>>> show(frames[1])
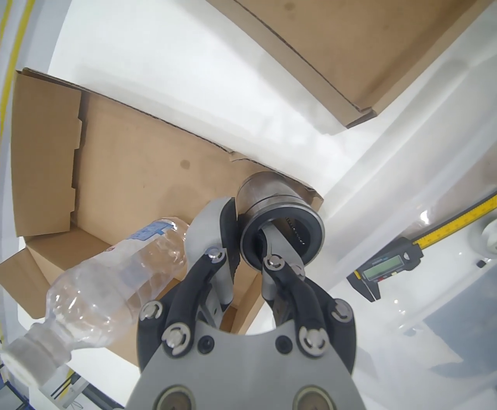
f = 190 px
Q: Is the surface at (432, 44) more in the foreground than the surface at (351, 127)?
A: yes
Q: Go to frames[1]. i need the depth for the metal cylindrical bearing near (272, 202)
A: The camera depth at the metal cylindrical bearing near (272, 202) is 4in.
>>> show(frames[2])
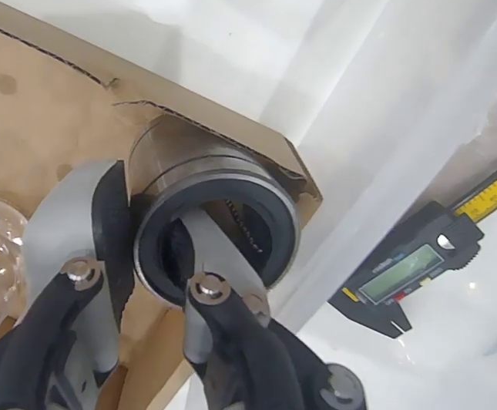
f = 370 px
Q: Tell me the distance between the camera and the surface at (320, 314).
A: In camera coordinates, the surface at (320, 314) has a depth of 10in.
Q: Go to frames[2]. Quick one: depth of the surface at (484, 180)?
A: The distance between the lens and the surface at (484, 180) is 8in.
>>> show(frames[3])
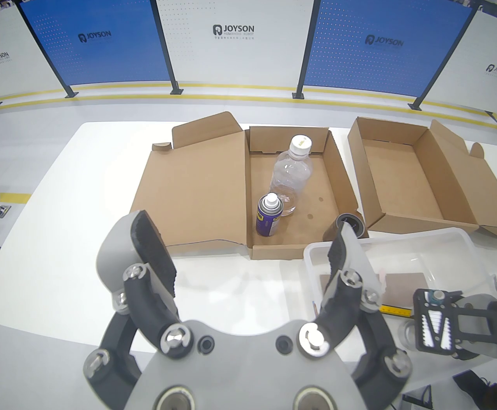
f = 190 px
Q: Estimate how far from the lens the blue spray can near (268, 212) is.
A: The blue spray can near (268, 212) has a depth from the camera of 12in.
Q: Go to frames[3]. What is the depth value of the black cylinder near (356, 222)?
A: The distance from the camera to the black cylinder near (356, 222) comes out to 13in.
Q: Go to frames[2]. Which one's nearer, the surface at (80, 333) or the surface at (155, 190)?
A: In the depth comparison of the surface at (80, 333) and the surface at (155, 190), the closer one is the surface at (80, 333).
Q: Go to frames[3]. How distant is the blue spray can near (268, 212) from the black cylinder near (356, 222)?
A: The 3D distance between the black cylinder near (356, 222) and the blue spray can near (268, 212) comes to 6in.
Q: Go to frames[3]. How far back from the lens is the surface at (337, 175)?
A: The surface at (337, 175) is at a depth of 17in.
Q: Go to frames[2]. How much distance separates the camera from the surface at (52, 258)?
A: The camera depth at the surface at (52, 258) is 4in.
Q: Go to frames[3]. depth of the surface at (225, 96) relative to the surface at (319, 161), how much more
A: Measured from the camera, the surface at (225, 96) sits behind the surface at (319, 161) by 68in.
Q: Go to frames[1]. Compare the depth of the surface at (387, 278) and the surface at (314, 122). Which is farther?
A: Of the two, the surface at (387, 278) and the surface at (314, 122), the farther is the surface at (387, 278).
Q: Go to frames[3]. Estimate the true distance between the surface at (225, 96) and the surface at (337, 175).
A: Measured in 3D, the distance from the surface at (225, 96) to the surface at (337, 175) is 88in.
